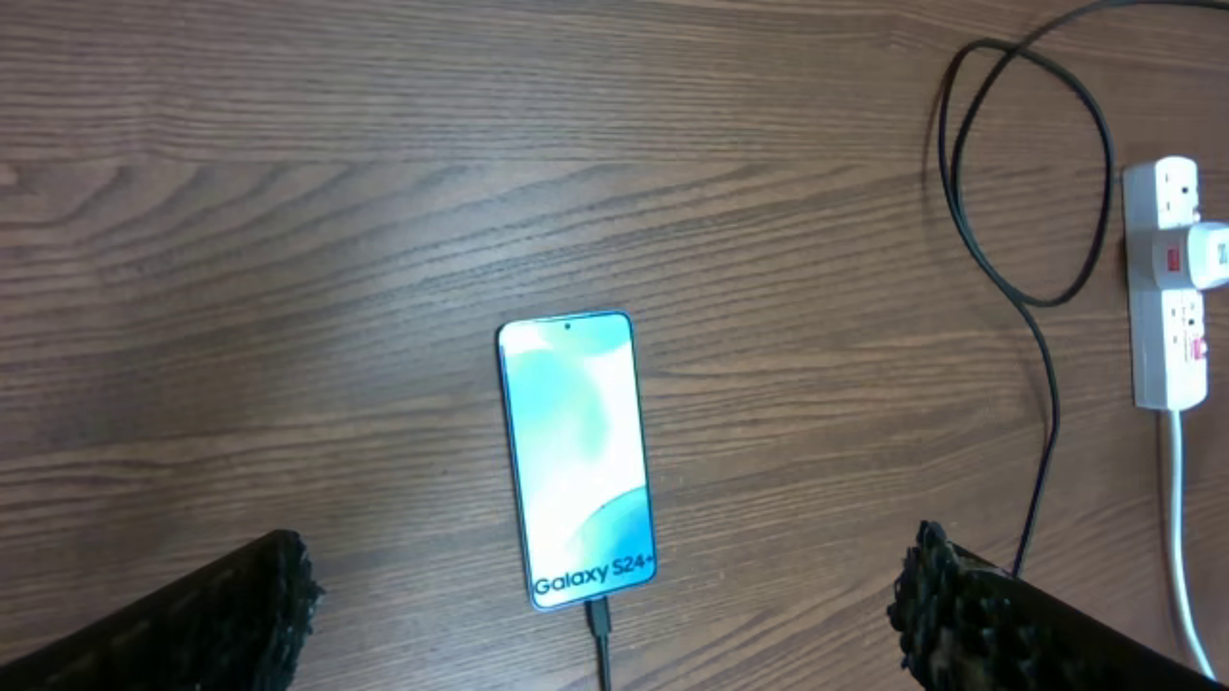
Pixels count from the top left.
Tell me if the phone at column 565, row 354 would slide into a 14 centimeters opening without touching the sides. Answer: Yes.
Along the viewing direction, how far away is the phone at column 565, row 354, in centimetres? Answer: 33.7
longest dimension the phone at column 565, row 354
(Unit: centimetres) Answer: 15.7
